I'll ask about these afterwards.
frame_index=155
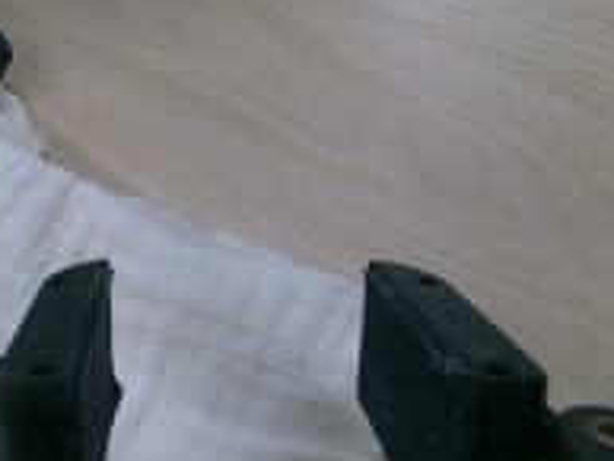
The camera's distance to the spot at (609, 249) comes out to 179 mm.
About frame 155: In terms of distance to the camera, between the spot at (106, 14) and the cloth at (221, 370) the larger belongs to the spot at (106, 14).
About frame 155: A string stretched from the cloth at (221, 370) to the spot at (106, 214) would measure 56 mm.
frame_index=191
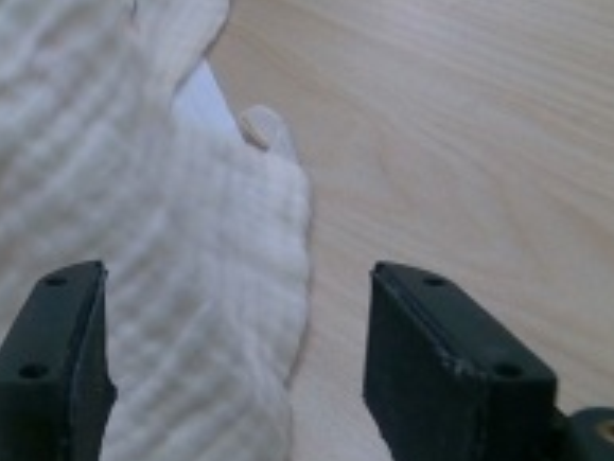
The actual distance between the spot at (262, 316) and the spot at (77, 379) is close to 112 mm.
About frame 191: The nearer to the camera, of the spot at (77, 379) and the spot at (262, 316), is the spot at (77, 379).
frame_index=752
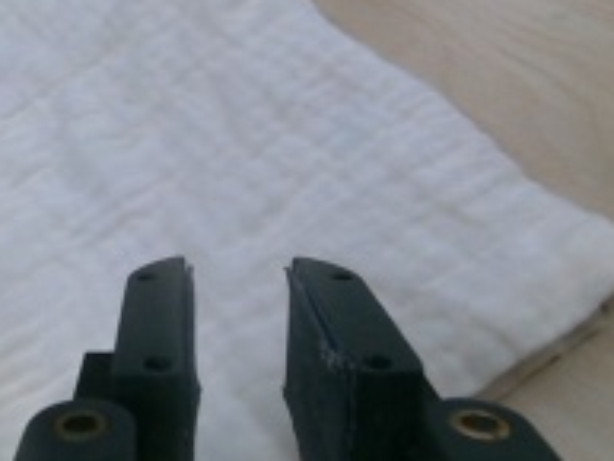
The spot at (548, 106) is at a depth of 180 mm.
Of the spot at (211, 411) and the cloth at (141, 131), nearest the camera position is the spot at (211, 411).
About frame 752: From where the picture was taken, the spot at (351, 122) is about 184 mm away.
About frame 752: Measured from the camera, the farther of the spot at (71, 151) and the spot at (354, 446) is the spot at (71, 151).
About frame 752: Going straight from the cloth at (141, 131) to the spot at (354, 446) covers 137 mm.
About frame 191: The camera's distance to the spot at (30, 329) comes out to 77 mm.
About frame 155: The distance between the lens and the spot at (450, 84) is 221 mm.
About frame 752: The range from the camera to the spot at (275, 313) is 151 mm.
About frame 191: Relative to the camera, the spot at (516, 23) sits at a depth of 252 mm.
